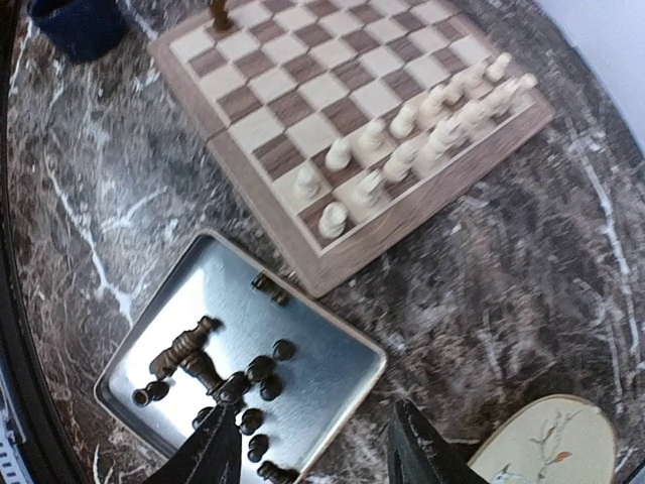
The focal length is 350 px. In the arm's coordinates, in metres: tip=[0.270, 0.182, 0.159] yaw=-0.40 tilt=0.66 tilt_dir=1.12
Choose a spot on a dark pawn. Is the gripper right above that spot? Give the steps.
Dark pawn: pixel (155, 390)
Going straight down, the gripper lands at: (306, 359)
Error right in the picture ≈ -0.112 m
Error up in the picture ≈ -0.028 m
Picture right, in the arm's axes = (cos(yaw), sin(yaw)) = (cos(-0.40), sin(-0.40)) = (0.921, -0.389)
Picture up, in the arm's axes = (-sin(yaw), cos(yaw)) = (0.389, 0.921)
Move = error right · picture right + error up · picture up = -0.112 · (0.921, -0.389) + (-0.028) · (0.389, 0.921) = (-0.114, 0.018) m
Goal = tip + move = (0.270, 0.182) + (-0.114, 0.018) = (0.156, 0.200) m
Distance to move = √((-0.114)² + 0.018²) = 0.115 m
Lined up (within 0.02 m)? 0.115 ≥ 0.02, so no
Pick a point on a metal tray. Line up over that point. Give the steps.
Metal tray: pixel (337, 365)
Going straight down, the gripper lands at: (306, 359)
Error right in the picture ≈ 0.023 m
Error up in the picture ≈ -0.005 m
Picture right, in the arm's axes = (cos(yaw), sin(yaw)) = (cos(-0.40), sin(-0.40)) = (0.921, -0.389)
Picture up, in the arm's axes = (-sin(yaw), cos(yaw)) = (0.389, 0.921)
Move = error right · picture right + error up · picture up = 0.023 · (0.921, -0.389) + (-0.005) · (0.389, 0.921) = (0.019, -0.014) m
Goal = tip + move = (0.270, 0.182) + (0.019, -0.014) = (0.289, 0.168) m
Distance to move = √(0.019² + (-0.014)²) = 0.024 m
Lined up to begin with (within 0.02 m)? 0.024 ≥ 0.02, so no
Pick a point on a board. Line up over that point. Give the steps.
Board: pixel (296, 80)
Going straight down, the gripper lands at: (306, 359)
Error right in the picture ≈ -0.008 m
Error up in the picture ≈ 0.215 m
Picture right, in the arm's axes = (cos(yaw), sin(yaw)) = (cos(-0.40), sin(-0.40)) = (0.921, -0.389)
Picture up, in the arm's axes = (-sin(yaw), cos(yaw)) = (0.389, 0.921)
Move = error right · picture right + error up · picture up = -0.008 · (0.921, -0.389) + 0.215 · (0.389, 0.921) = (0.076, 0.201) m
Goal = tip + move = (0.270, 0.182) + (0.076, 0.201) = (0.346, 0.383) m
Distance to move = √(0.076² + 0.201²) = 0.215 m
Lined up to begin with (within 0.02 m)? 0.215 ≥ 0.02, so no
